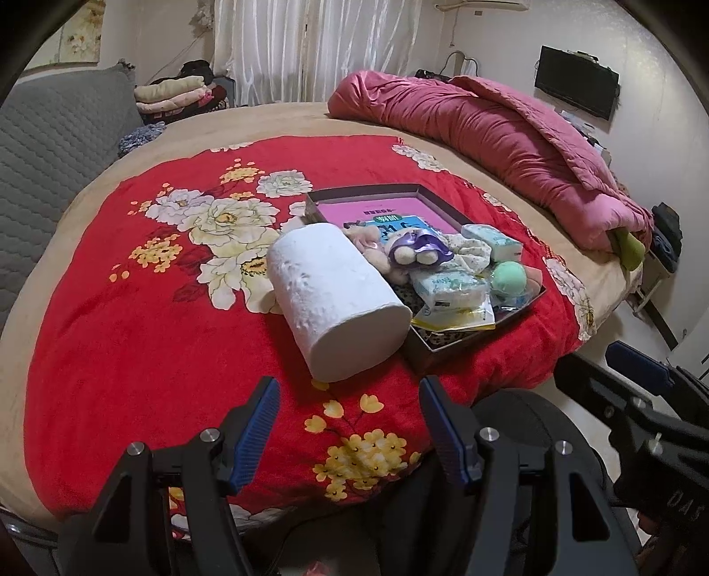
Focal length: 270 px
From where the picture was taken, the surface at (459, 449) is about 7.1 cm away.
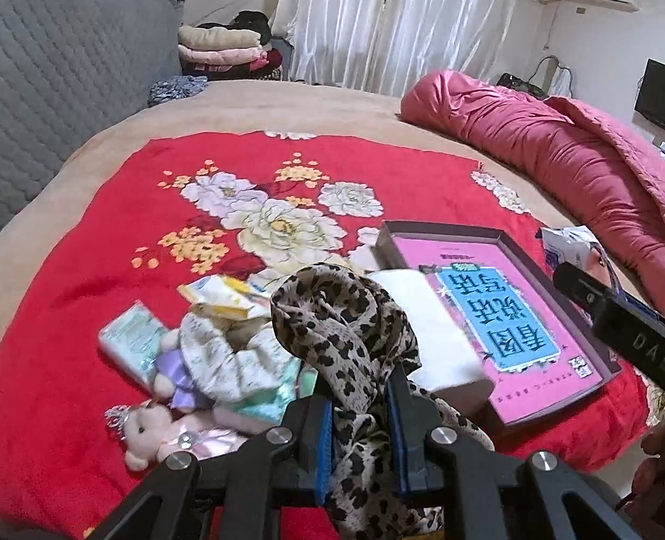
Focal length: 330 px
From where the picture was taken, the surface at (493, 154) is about 101.0 cm away.
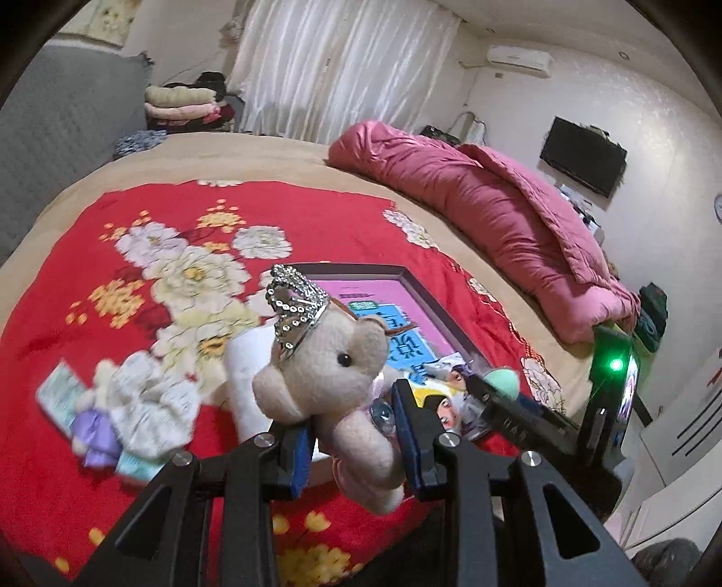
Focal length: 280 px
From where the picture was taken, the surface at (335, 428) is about 8.7 cm away.
